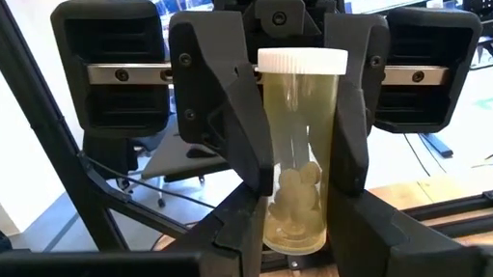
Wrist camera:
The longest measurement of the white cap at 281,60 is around 26 millimetres.
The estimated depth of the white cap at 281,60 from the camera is 90 millimetres.
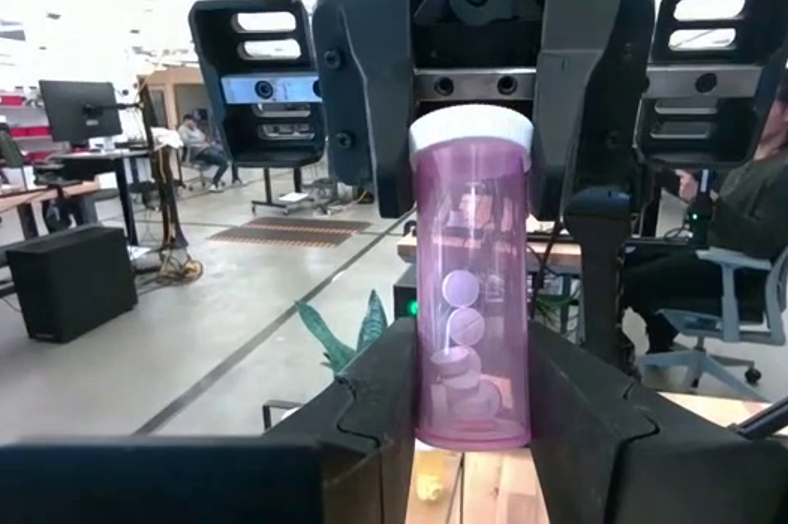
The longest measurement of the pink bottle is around 68 millimetres.
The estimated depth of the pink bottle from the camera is 99 millimetres.
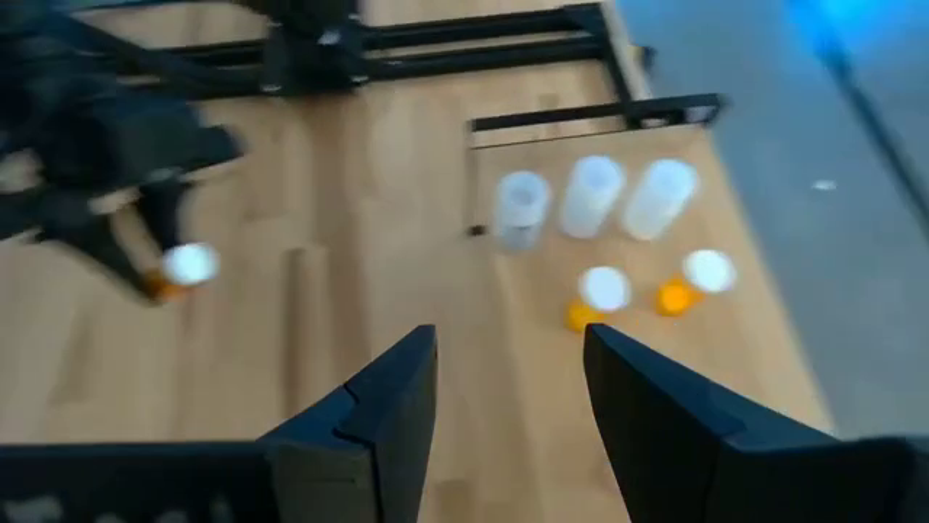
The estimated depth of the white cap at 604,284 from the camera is 268 millimetres.
